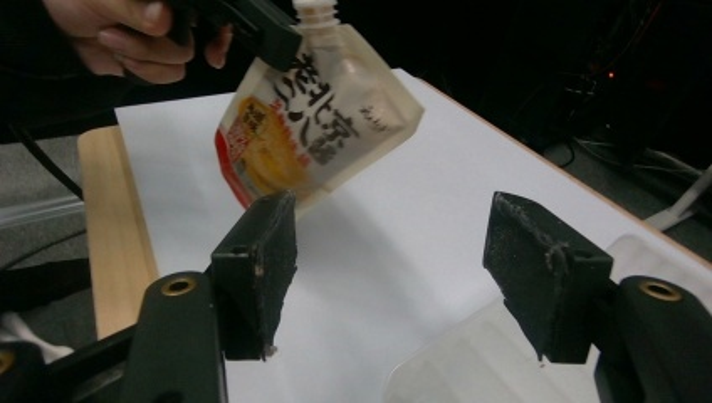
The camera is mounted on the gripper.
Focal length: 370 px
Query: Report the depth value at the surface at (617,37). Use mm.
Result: ~1667 mm
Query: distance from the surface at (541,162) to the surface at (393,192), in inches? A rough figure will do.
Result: ~9 in
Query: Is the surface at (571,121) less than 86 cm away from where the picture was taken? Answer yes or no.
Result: no
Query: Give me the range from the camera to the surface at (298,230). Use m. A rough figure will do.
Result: ~0.38 m
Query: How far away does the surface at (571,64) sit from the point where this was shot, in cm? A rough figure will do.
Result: ~145 cm
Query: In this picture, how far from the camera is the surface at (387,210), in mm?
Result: ~410 mm
